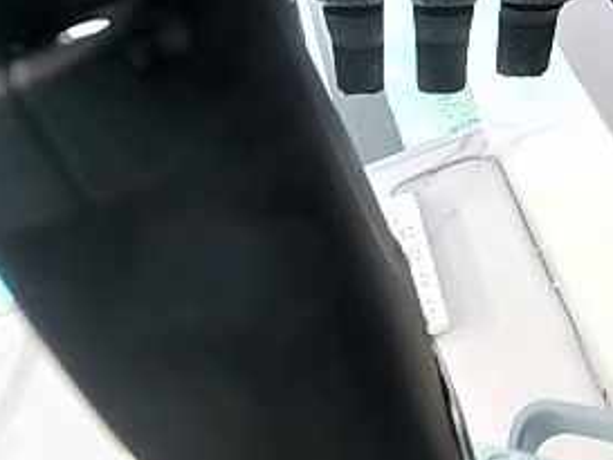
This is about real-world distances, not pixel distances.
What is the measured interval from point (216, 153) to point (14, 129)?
1.3 centimetres

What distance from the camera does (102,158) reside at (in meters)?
0.05

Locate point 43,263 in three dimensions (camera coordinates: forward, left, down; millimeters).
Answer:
(54, 19, 2)

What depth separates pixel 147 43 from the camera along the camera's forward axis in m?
0.05

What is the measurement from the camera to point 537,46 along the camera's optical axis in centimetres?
15.3

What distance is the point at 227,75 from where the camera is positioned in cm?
5.0

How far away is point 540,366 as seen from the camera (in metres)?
0.49

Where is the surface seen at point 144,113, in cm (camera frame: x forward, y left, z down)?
(4.9, 1.1, -0.8)

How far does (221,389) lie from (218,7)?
3.1 cm

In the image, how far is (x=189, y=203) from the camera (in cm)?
5.2

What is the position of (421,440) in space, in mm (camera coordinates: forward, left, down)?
(72, -12, 22)

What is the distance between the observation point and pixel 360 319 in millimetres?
62

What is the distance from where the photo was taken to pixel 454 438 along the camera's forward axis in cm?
8.2

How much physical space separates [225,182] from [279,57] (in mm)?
11

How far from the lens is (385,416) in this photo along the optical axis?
0.218 feet
